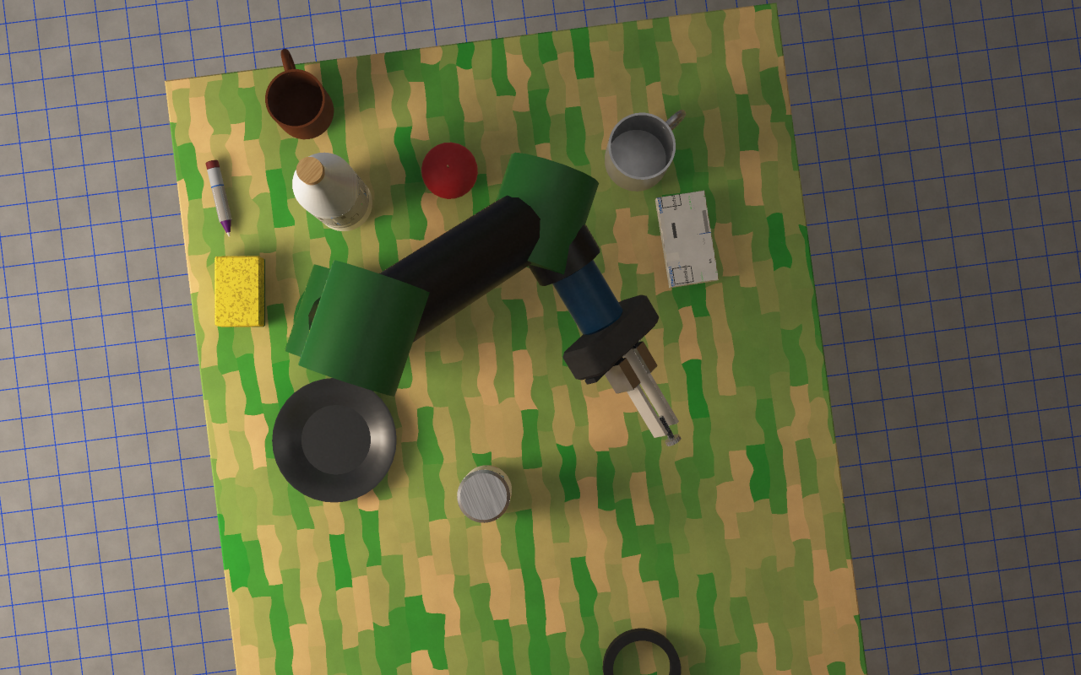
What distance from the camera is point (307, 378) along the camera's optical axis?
2.002 metres

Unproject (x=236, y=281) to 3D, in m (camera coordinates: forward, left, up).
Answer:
(1.969, 0.396, 0.073)

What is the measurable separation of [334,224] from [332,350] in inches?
16.96

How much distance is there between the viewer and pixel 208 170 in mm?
1998

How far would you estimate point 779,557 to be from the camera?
199.5 cm

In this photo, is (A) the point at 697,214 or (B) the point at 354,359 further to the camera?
(A) the point at 697,214

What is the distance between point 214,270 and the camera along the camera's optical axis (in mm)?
2007

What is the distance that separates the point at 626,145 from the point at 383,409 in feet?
1.555

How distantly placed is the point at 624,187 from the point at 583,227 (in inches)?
11.59

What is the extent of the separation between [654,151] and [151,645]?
4.309 ft

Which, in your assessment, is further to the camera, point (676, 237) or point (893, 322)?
point (893, 322)

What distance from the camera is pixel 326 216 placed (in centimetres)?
183.7

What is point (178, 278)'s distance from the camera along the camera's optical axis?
2.673m

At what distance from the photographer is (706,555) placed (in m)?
1.995

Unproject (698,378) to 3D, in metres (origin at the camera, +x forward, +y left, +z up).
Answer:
(2.003, -0.209, -0.054)

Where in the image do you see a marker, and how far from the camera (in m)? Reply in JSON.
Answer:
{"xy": [220, 195], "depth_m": 1.994}

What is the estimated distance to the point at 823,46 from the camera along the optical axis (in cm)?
268.8

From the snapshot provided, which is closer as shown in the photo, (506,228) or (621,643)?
(506,228)
